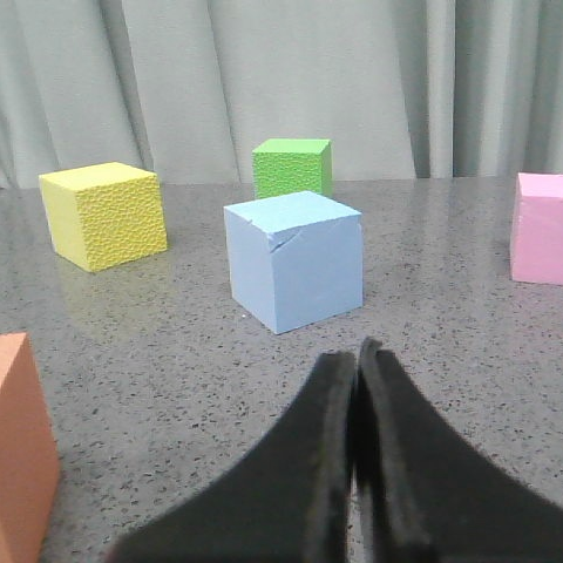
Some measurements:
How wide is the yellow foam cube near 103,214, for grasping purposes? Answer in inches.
~3.3 inches
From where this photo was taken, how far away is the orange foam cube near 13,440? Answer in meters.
~0.177 meters
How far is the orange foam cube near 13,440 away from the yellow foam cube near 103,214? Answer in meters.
~0.249 meters
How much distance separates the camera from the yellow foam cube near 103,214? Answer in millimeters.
~400 millimeters
